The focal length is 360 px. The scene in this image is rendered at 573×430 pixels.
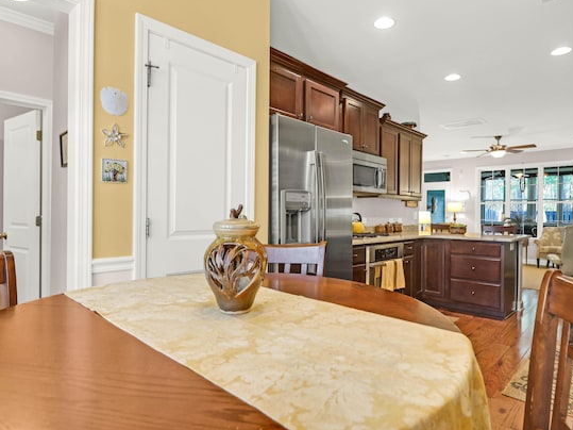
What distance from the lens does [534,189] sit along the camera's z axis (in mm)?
8387

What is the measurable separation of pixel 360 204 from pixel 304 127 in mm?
2157

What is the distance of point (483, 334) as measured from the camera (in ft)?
11.0

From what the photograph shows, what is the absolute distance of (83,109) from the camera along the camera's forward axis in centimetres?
188

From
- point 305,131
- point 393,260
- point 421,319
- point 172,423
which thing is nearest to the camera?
point 172,423

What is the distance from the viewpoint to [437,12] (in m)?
2.75

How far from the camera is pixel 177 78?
2.24m

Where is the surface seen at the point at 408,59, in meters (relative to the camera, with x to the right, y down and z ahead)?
(1.22, -1.55, 3.57)

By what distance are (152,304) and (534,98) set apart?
17.7ft

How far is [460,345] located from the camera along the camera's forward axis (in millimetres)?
736

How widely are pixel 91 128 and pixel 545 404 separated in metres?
2.09

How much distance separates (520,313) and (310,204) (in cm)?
300

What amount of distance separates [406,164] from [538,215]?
5.43 m

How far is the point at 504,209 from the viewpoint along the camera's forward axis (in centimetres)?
884

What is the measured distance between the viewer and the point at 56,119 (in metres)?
2.78

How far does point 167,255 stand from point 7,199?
2.26 m

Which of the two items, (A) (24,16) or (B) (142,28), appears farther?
(A) (24,16)

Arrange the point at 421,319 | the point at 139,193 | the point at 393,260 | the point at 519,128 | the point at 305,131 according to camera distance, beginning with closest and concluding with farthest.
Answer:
the point at 421,319 → the point at 139,193 → the point at 305,131 → the point at 393,260 → the point at 519,128

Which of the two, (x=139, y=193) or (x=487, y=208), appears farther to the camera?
(x=487, y=208)

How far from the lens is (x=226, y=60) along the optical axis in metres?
2.49

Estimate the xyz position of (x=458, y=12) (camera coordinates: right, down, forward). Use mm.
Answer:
(1335, -1566, 2747)

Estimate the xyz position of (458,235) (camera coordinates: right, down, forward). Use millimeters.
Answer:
(2171, 261, 4464)

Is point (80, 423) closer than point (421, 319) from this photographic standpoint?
Yes
